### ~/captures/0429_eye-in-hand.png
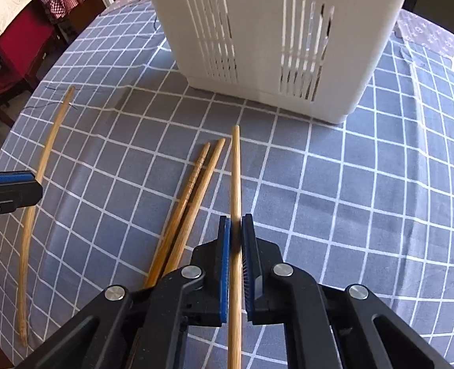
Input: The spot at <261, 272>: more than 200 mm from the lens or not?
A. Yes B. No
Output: B. No
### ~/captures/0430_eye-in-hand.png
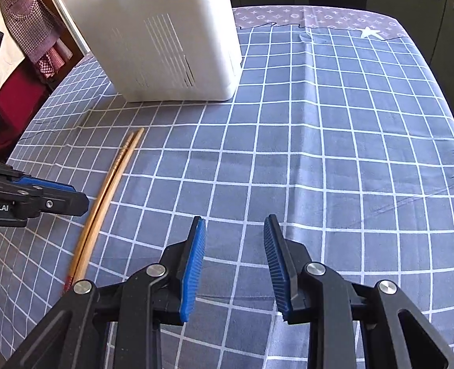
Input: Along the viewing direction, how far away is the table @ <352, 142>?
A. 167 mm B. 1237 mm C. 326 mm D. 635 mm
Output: A. 167 mm
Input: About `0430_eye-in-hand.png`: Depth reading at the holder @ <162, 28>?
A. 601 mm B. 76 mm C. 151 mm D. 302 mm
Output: C. 151 mm
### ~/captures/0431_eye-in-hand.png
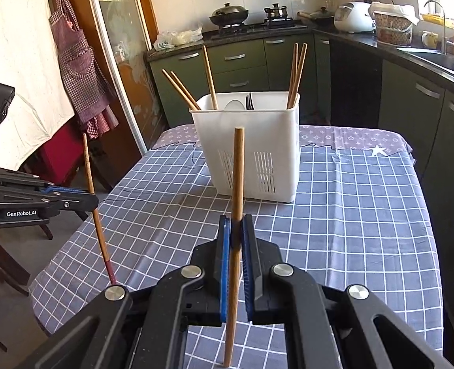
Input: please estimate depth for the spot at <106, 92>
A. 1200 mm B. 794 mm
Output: A. 1200 mm
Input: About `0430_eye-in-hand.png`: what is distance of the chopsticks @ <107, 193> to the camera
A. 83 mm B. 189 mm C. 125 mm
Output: B. 189 mm
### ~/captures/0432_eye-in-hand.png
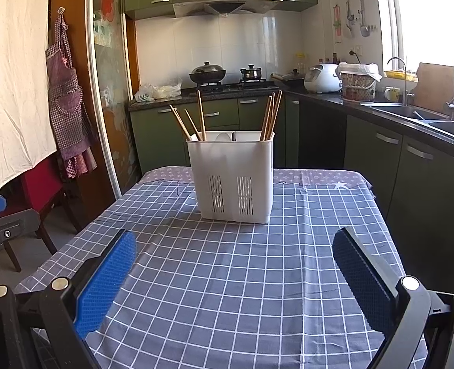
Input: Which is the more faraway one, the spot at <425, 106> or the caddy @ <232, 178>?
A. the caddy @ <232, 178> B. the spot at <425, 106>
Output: B. the spot at <425, 106>
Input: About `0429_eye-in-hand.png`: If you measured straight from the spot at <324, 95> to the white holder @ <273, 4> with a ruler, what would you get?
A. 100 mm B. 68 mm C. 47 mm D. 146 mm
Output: B. 68 mm
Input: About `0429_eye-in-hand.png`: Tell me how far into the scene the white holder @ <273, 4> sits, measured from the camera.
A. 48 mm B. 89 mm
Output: B. 89 mm
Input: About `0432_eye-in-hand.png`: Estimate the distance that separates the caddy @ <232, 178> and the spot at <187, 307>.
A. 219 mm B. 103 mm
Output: A. 219 mm
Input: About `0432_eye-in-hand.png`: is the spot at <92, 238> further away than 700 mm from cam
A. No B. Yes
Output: A. No
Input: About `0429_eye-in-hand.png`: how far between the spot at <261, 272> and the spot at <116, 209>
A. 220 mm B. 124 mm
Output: B. 124 mm
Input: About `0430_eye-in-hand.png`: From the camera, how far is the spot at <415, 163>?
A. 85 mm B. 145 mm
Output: B. 145 mm
